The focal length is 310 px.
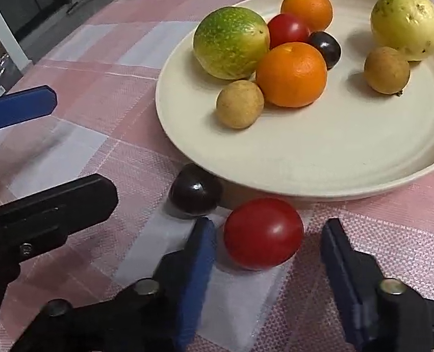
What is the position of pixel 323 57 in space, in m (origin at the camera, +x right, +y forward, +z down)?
(0.064, 0.175, -0.073)

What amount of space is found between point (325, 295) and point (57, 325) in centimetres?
9.9

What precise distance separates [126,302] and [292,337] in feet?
0.226

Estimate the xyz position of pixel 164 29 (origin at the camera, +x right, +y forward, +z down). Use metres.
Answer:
(-0.060, 0.298, -0.151)

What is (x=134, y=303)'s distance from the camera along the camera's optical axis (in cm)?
7.7

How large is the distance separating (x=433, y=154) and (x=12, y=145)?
33.3cm

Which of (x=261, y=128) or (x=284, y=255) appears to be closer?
(x=284, y=255)

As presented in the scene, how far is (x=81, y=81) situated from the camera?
0.925 feet

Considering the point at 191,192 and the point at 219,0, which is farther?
the point at 219,0

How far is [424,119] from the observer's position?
0.143 m

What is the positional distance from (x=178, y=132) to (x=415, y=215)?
12.6 cm

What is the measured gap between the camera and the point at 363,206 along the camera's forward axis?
132mm

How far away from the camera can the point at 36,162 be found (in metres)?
0.227

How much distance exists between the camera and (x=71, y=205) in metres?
0.100

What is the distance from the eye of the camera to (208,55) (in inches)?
7.12

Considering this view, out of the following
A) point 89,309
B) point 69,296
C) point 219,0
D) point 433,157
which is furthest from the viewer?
point 219,0

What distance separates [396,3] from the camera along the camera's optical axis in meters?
0.141
